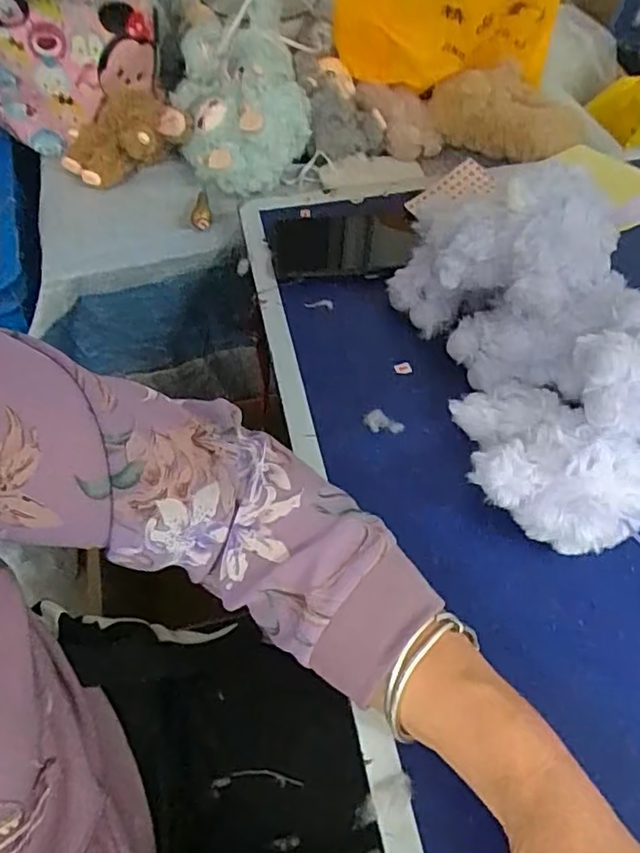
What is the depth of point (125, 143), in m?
0.622
